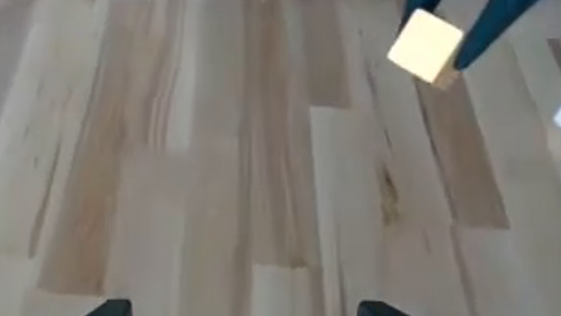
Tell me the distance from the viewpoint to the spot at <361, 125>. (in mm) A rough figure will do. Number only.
463
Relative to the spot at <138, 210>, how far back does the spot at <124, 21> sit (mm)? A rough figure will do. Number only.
119
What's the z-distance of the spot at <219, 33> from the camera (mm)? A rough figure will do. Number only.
506
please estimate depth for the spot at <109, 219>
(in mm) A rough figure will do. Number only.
367
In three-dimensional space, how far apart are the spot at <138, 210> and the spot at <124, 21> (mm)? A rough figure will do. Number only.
193
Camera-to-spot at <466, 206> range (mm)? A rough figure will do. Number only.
429
